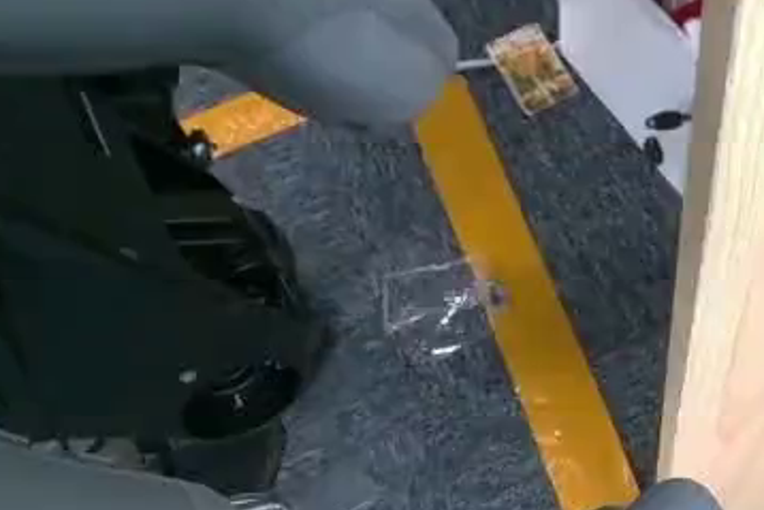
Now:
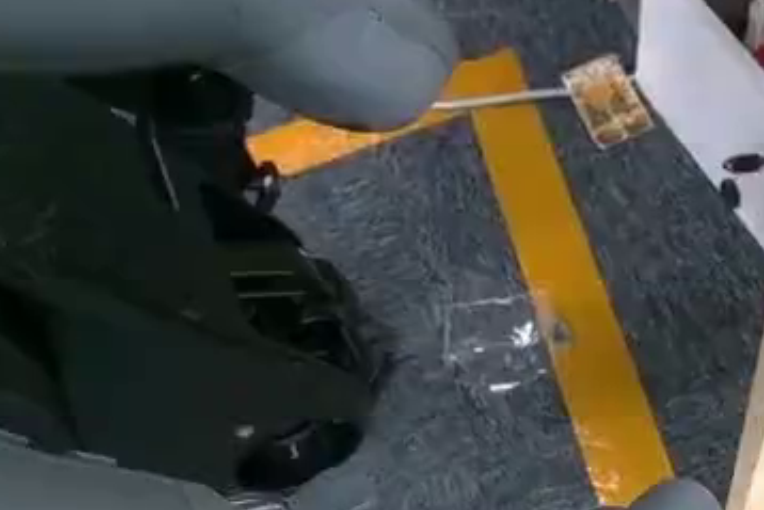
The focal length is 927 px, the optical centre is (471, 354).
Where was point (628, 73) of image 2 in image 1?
[551, 40]
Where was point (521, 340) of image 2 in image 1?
[459, 304]
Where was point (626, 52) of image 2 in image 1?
[548, 20]
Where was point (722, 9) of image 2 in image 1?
out of view
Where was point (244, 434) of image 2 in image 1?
[187, 379]
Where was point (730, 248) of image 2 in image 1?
[657, 206]
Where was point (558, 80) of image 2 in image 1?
[482, 50]
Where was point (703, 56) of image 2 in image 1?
[622, 21]
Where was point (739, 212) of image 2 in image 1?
[663, 169]
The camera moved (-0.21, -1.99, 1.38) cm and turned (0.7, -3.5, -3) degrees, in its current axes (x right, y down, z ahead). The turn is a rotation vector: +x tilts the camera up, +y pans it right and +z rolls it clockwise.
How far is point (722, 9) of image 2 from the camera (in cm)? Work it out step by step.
Same point in image 1: out of view, so can't triangulate
Depth by eye ≈ 76.5 cm
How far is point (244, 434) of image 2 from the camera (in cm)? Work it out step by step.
Same point in image 1: (187, 379)
Lens distortion: small
Corrected for the turn = (187, 379) rotated by (-0.7, 3.5, 3) degrees = (247, 377)
Parallax in y = 377 - 434 = -57 px
Pixels from centre = 377 - 354 = 23 px
Depth = (focal length · move down - pixels from centre · move ahead) / parallax = (927 · (-1.99) - 23 · 1.38) / (-57) = (-1844.73 - 31.74) / (-57) = -1876.47 / (-57) = 32.9 cm
